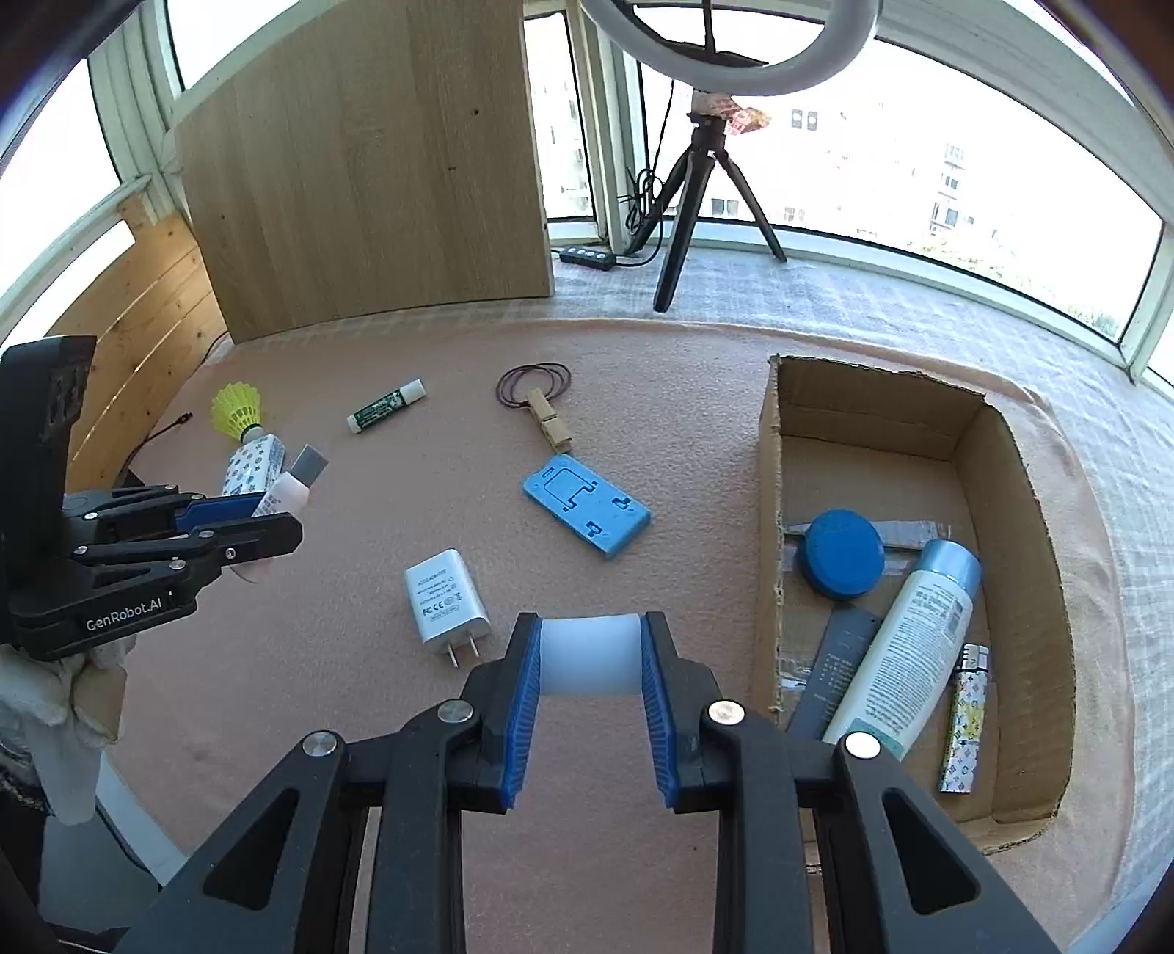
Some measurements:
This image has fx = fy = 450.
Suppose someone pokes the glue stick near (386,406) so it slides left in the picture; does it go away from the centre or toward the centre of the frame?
away from the centre

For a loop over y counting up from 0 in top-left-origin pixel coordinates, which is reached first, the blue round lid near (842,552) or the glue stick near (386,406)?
the glue stick

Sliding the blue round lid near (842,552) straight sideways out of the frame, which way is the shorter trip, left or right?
right

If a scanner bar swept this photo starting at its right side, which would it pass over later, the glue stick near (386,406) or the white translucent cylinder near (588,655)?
the glue stick

